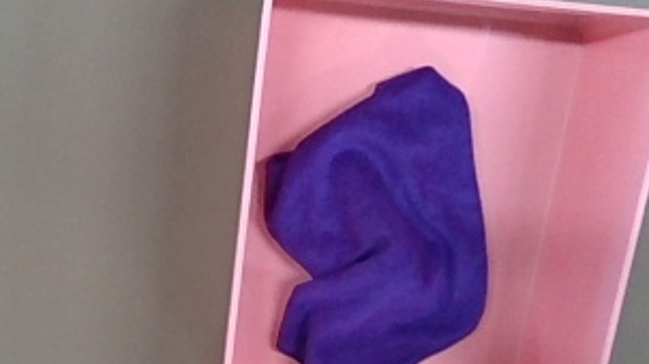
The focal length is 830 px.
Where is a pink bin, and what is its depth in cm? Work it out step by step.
Position in the image: (568, 82)
Opposite edges: (240, 229), (628, 271)
Span in the image = √((628 - 240)² + (271 - 229)²) = 390 px
Real span ≈ 24.8 cm
Depth = focal length × real span / span in the image = 830 × 24.8 / 390 = 52.8 cm
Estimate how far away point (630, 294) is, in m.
0.610
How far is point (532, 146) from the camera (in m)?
0.579
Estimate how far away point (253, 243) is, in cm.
58.6
